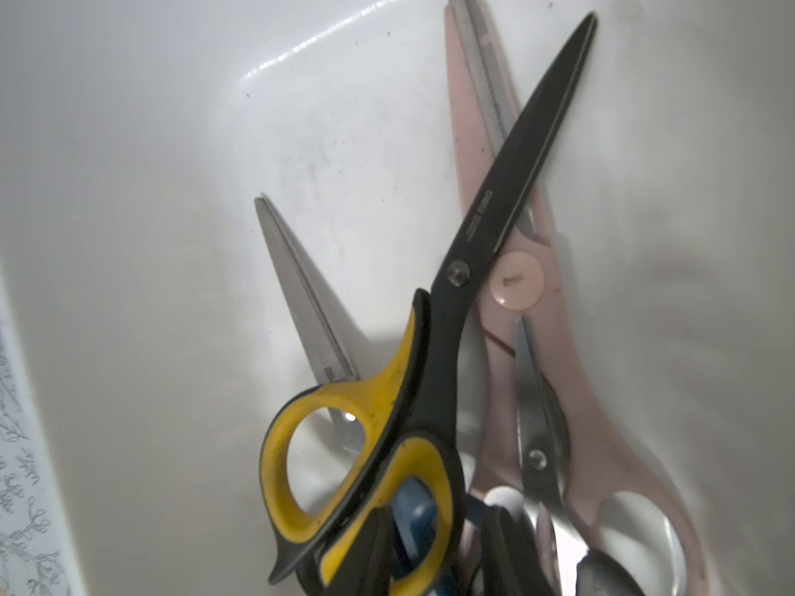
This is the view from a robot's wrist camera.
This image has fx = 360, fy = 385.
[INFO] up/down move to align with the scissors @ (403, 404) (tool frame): up 2.1 centimeters
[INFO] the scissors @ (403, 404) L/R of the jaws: left
